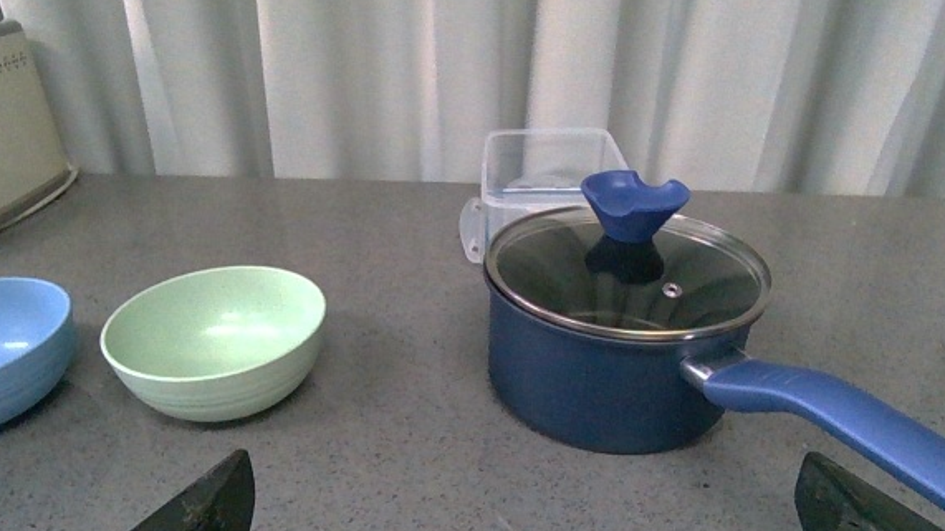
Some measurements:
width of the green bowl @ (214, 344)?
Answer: About 5.0 in
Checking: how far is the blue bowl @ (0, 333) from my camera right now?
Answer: About 17.8 in
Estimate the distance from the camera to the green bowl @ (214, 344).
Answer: About 18.0 in
